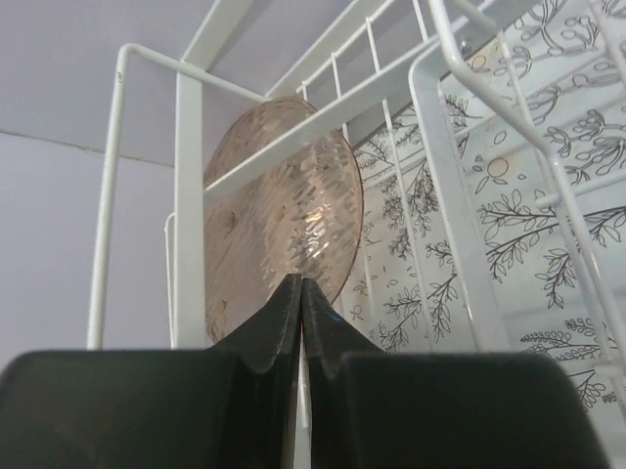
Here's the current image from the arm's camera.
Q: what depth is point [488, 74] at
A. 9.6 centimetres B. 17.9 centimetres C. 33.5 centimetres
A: B. 17.9 centimetres
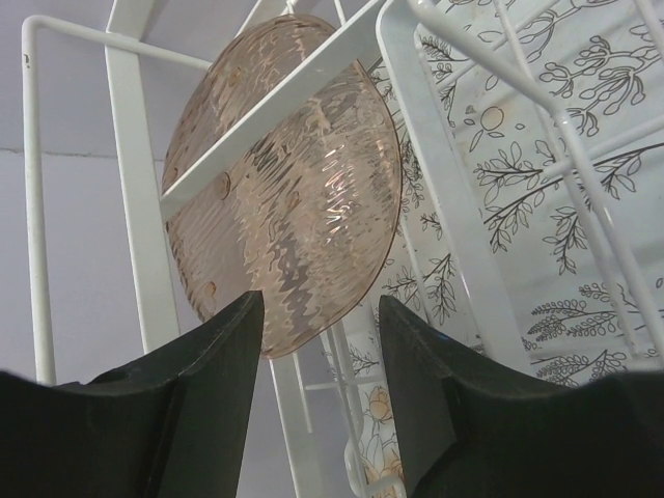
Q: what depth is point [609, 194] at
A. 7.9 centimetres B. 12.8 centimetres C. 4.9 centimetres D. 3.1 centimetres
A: B. 12.8 centimetres
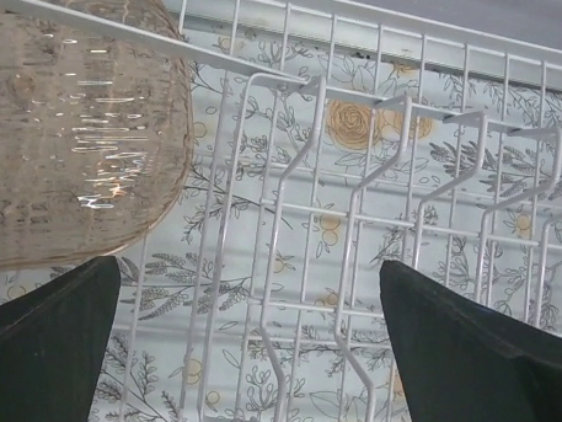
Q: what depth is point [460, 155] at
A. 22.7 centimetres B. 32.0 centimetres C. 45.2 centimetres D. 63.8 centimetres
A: B. 32.0 centimetres
